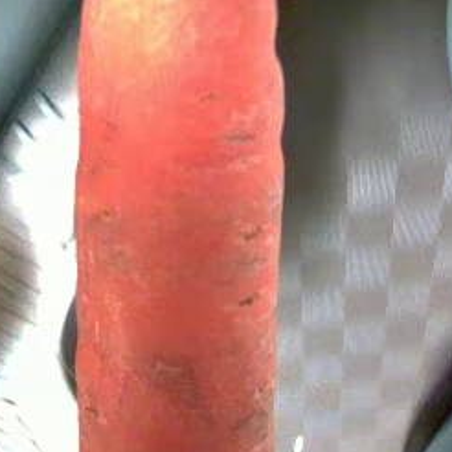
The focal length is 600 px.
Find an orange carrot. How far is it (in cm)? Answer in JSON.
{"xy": [177, 245], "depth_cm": 7.0}
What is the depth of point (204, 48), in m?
0.067
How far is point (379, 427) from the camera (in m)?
0.202
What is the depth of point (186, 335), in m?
0.071
